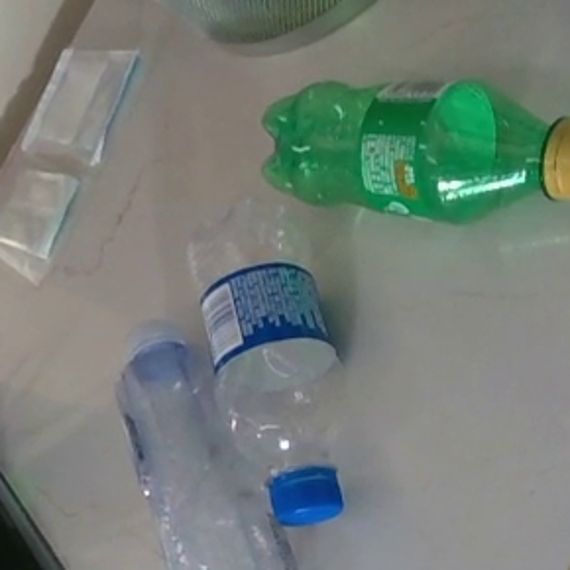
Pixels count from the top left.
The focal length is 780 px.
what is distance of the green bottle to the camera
0.310 m
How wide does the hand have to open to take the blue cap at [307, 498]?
0.029 m
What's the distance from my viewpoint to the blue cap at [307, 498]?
0.319 m
